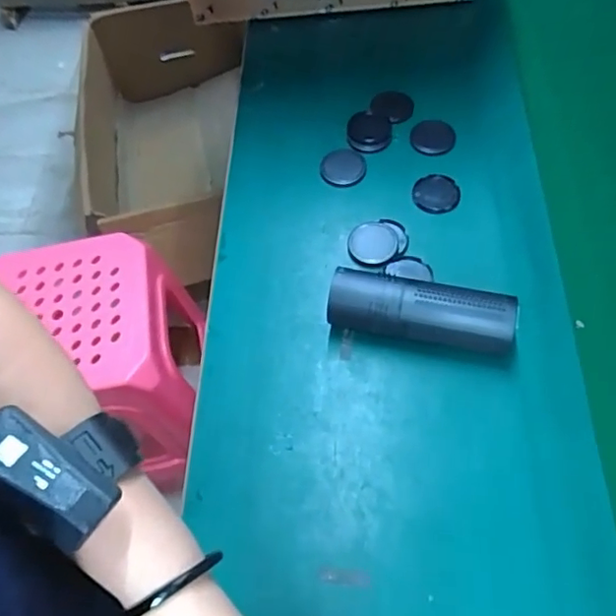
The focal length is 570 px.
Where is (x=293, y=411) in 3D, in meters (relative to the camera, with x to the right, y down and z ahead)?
(-0.013, 0.093, 0.515)

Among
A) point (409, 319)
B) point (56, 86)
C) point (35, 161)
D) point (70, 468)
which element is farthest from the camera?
point (56, 86)

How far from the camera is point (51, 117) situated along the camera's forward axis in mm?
1799

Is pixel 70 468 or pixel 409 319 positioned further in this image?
pixel 409 319

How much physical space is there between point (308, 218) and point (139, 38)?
1.187m

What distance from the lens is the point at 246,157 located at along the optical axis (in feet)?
2.235

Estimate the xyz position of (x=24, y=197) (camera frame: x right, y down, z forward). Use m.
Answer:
(-0.808, -0.315, 1.635)

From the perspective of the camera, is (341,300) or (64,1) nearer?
(341,300)

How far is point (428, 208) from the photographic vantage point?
0.621m

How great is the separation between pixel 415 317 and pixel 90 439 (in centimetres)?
30.0

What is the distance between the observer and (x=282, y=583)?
448mm

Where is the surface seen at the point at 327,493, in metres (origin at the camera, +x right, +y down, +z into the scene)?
(0.016, 0.155, 0.479)

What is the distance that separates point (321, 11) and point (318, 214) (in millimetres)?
352

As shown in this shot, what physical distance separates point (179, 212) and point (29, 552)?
0.889 meters

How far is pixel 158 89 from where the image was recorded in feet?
5.343

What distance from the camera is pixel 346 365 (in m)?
0.536

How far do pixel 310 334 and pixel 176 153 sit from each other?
44.92 inches

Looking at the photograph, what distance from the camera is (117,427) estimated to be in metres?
0.313

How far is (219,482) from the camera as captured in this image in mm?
482

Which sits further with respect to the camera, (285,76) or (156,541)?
(285,76)

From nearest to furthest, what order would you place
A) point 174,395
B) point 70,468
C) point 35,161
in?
1. point 70,468
2. point 174,395
3. point 35,161

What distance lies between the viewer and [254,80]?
2.415 feet

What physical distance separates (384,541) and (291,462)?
0.098 m
